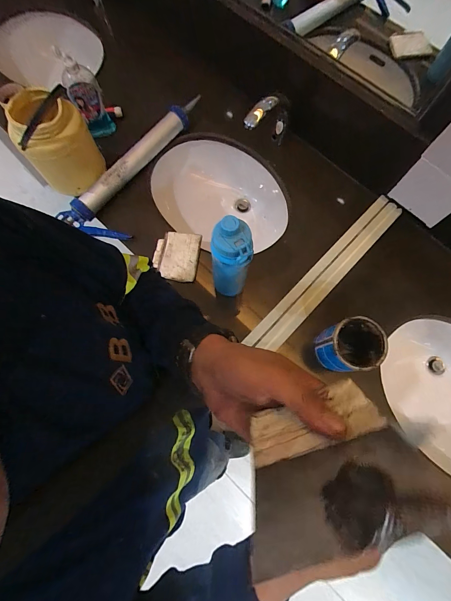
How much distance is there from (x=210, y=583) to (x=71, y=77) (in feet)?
3.215

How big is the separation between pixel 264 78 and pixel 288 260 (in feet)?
1.870

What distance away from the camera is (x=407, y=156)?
0.705 m

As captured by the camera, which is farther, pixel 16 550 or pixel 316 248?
pixel 316 248

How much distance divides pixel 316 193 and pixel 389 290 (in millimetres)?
363

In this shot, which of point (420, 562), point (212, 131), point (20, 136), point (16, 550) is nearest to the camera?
point (16, 550)

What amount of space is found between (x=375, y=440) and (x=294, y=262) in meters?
0.617

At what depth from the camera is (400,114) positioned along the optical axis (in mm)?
651

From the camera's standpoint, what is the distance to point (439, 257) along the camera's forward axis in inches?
31.72

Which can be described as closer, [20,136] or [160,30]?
[20,136]

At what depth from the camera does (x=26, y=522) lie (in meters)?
0.179

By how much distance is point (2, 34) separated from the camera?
3.140 feet

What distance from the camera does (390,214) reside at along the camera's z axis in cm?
79.6

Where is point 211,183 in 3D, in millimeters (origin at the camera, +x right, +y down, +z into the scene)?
(-47, -398, 985)

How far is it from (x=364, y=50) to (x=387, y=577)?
2.238 metres

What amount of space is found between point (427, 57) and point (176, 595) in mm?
1521

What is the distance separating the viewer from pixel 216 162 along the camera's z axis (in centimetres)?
93.3

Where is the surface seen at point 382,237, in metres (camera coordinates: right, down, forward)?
(0.431, -0.172, 0.792)

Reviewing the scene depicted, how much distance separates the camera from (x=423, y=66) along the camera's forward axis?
1002 millimetres

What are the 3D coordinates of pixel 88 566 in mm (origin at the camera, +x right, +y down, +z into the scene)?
(-98, 192, 208)

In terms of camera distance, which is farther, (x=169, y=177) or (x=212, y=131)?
(x=169, y=177)

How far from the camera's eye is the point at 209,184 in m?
0.987

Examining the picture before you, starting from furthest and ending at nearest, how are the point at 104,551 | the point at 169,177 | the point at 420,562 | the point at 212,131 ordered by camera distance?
the point at 420,562 > the point at 169,177 > the point at 212,131 > the point at 104,551
